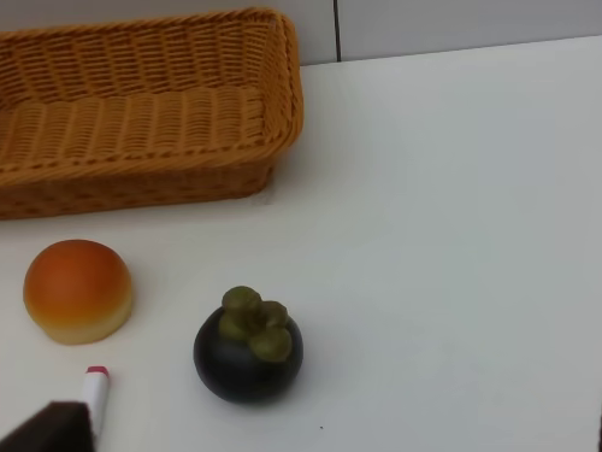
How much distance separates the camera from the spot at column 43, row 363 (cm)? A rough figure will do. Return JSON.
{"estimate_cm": 48}

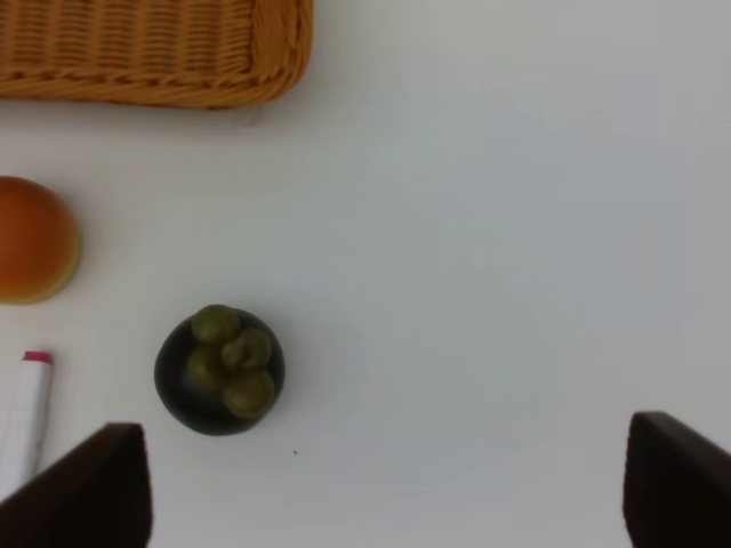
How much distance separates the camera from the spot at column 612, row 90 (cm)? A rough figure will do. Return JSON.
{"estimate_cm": 49}

